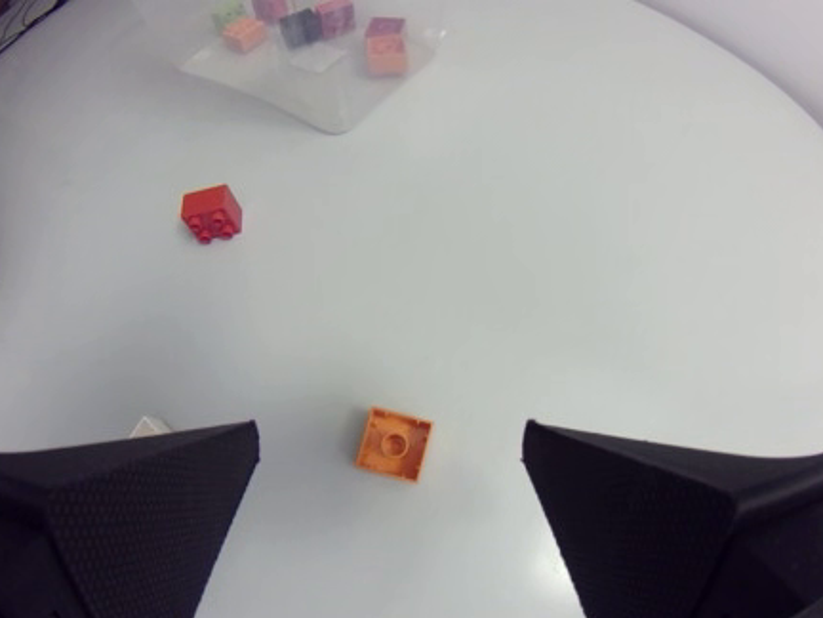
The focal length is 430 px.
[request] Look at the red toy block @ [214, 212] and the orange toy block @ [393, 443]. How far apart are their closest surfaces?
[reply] Approximately 0.144 m.
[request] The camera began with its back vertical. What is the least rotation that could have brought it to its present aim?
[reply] Approximately 69°.
